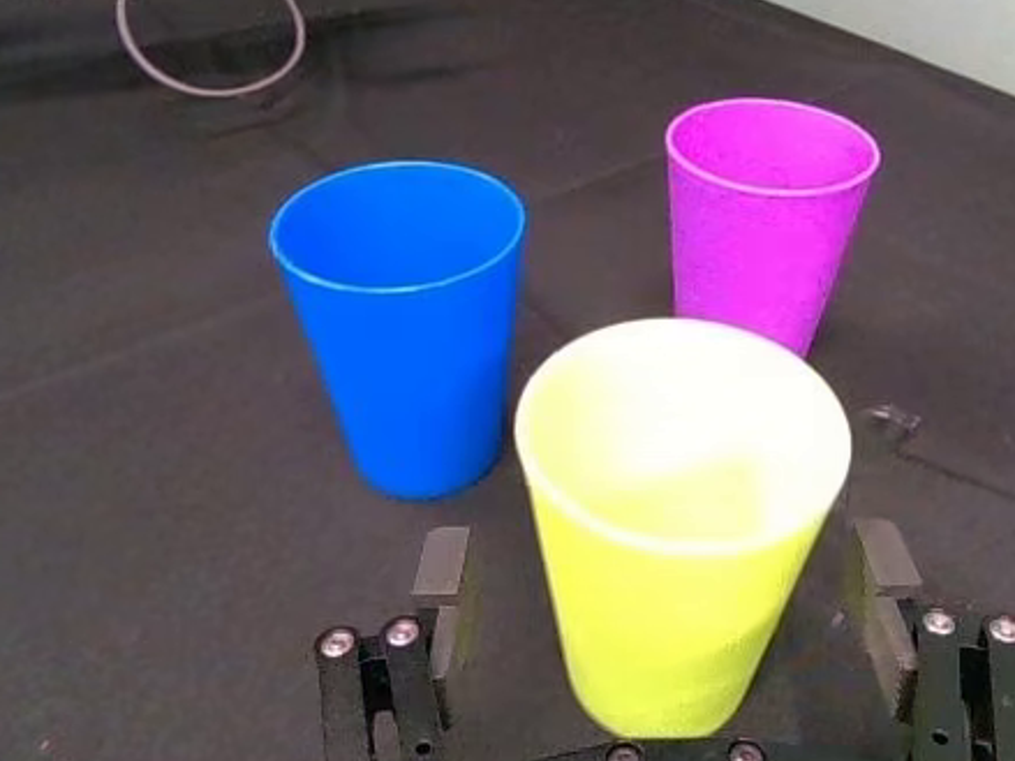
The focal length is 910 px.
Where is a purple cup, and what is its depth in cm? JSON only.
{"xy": [803, 163], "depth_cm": 30.3}
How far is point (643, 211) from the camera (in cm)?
39.9
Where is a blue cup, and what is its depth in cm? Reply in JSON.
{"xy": [396, 253], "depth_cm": 26.7}
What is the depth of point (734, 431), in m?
0.200
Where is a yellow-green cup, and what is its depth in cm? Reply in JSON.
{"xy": [683, 449], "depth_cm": 20.7}
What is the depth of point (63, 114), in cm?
46.1
